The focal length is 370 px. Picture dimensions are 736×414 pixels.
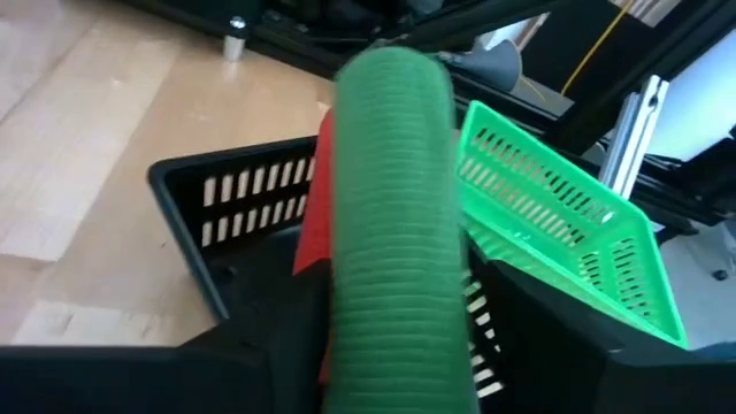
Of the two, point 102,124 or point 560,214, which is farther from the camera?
point 560,214

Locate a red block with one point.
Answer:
(319, 207)

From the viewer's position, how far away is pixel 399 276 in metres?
0.087

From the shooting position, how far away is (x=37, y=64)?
0.186m

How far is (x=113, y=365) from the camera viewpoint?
36 mm

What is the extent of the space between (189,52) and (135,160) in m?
0.100

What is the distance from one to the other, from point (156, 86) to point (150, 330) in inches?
5.63

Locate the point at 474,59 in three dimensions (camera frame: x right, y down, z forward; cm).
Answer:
(10.1, -14.8, 36.2)

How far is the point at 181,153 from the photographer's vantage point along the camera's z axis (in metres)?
0.195

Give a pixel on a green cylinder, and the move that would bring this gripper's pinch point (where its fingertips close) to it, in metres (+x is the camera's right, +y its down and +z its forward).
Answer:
(396, 230), offset (-0.004, -0.014, -0.018)

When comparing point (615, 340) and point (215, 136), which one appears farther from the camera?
point (215, 136)

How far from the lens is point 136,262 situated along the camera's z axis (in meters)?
0.154

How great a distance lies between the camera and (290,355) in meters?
0.069

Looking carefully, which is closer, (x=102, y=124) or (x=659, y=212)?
(x=102, y=124)

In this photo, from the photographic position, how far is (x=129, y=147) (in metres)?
0.183

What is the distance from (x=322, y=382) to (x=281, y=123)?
187 millimetres

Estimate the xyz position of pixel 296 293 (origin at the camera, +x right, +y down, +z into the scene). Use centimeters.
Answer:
(-1.6, 1.8, 8.0)

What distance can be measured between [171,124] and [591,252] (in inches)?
11.77

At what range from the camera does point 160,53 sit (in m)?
0.229
